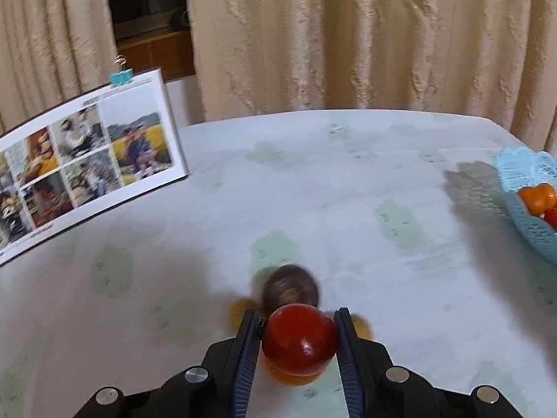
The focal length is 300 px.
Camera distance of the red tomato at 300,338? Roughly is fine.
10 centimetres.
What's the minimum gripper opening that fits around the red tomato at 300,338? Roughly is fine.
3 centimetres.
